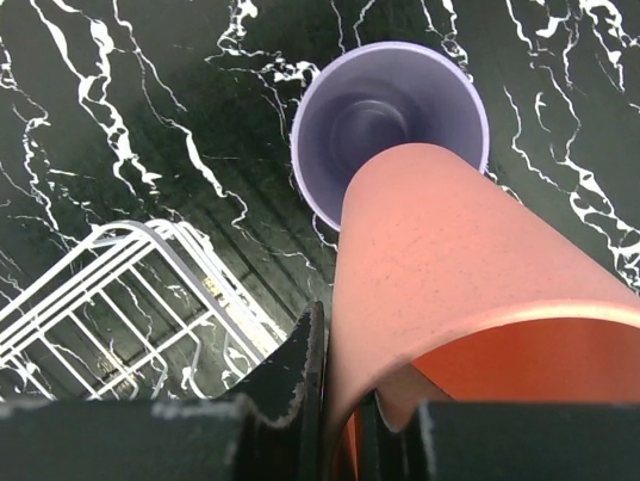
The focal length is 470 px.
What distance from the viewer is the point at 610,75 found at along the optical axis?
315mm

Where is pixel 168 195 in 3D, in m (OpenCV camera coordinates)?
(-0.108, -0.032, 0.343)

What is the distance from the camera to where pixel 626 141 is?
32.4cm

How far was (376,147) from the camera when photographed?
1.063ft

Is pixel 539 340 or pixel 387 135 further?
pixel 387 135

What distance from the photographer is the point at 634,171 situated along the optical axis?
0.329m

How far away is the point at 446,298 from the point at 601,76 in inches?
12.17

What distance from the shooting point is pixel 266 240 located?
0.348 meters

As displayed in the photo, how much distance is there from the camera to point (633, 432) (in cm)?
3.0

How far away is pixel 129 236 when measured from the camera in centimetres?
35.0

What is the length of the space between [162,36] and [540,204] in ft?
0.947

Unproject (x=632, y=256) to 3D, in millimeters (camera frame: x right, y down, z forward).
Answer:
(240, 12, 343)

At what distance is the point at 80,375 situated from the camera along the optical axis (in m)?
0.377

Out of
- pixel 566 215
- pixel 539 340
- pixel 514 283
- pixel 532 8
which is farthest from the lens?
pixel 566 215

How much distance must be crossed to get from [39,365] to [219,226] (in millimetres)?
188

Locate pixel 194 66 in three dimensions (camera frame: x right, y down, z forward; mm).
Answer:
(-84, -117, 323)

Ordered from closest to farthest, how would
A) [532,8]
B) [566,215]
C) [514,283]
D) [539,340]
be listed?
[514,283], [539,340], [532,8], [566,215]

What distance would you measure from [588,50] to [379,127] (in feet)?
0.498

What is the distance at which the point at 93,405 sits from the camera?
3.5cm

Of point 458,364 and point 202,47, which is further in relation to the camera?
point 202,47

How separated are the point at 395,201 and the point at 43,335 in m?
0.336

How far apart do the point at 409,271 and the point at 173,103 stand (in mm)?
272
